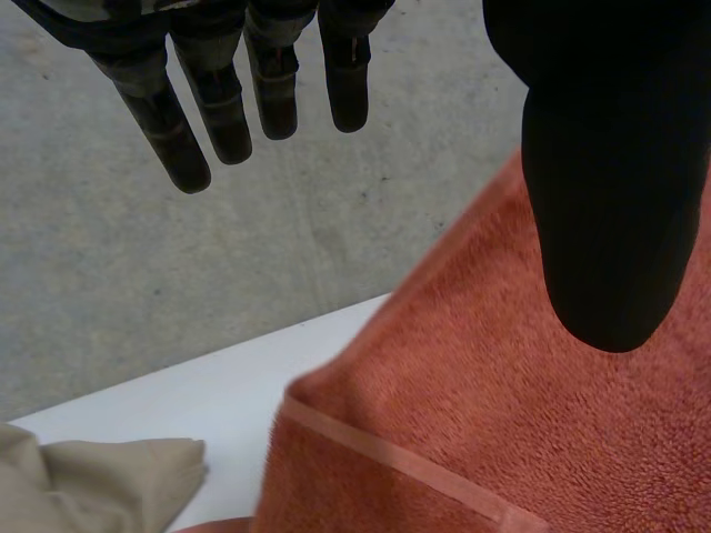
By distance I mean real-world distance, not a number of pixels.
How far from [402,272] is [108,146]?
16.97 inches

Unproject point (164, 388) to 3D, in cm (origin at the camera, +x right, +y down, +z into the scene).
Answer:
(-22.1, 13.6, 50.0)

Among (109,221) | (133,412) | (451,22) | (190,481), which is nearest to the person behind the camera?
(190,481)

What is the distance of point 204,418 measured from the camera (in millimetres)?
393

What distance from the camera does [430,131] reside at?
0.662 m

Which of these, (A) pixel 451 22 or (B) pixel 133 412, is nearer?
(B) pixel 133 412

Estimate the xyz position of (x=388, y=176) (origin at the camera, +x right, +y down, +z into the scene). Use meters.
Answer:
(0.047, -0.140, 0.649)

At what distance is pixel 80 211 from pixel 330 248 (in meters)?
0.318

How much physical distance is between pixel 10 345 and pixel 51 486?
0.331m

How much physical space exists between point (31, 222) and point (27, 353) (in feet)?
0.520

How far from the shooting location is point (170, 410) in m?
0.431

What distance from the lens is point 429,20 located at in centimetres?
64.0

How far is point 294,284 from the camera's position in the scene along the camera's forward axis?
62.2cm

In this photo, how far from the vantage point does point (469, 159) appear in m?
0.690

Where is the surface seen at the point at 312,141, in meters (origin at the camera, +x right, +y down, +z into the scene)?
(-0.061, -0.179, 0.605)

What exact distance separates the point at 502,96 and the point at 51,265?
0.684 metres

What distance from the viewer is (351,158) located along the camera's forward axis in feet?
2.057

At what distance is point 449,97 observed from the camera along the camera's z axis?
0.666 m

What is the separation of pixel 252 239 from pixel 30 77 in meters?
0.307

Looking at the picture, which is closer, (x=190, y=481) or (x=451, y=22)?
(x=190, y=481)

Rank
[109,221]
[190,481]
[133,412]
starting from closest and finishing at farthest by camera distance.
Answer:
[190,481] < [133,412] < [109,221]

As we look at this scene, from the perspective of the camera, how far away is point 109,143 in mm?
523

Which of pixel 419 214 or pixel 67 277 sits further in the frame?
pixel 419 214
